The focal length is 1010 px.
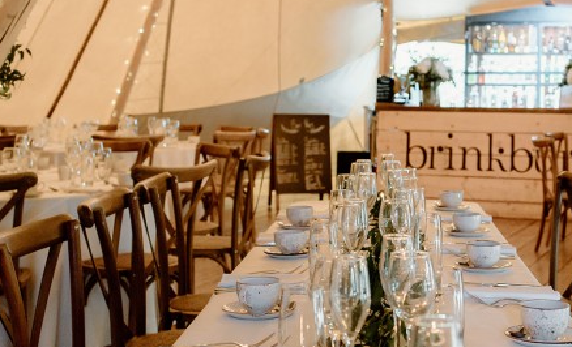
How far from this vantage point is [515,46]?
49.6ft

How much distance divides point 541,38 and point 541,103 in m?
0.98

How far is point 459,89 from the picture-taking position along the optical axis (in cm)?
1552

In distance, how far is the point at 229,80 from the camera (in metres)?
12.1

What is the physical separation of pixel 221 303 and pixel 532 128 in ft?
23.8

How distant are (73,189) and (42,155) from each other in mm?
1618

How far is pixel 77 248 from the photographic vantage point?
2541 millimetres

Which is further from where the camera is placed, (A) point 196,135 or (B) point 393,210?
(A) point 196,135

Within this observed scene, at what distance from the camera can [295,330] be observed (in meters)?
1.51

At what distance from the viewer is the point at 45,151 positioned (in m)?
6.60

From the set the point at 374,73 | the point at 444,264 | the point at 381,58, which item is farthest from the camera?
the point at 374,73

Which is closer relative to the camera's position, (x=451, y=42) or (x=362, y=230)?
(x=362, y=230)

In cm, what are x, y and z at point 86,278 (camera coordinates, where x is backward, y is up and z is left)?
(-443, -46, 86)

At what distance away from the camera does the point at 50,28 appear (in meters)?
9.83

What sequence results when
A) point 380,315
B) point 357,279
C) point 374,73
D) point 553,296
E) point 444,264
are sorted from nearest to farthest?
point 357,279 < point 380,315 < point 553,296 < point 444,264 < point 374,73

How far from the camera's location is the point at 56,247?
2.60 meters

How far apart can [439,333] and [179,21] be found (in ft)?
34.1

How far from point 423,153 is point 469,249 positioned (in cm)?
686

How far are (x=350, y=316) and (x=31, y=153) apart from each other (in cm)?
377

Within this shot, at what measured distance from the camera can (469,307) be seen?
2355 mm

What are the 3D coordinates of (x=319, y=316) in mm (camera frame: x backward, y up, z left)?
(-1535, -217, -51)

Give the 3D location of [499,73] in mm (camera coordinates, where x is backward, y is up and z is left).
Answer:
(-15318, 1519, -3242)

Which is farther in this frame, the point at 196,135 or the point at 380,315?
the point at 196,135
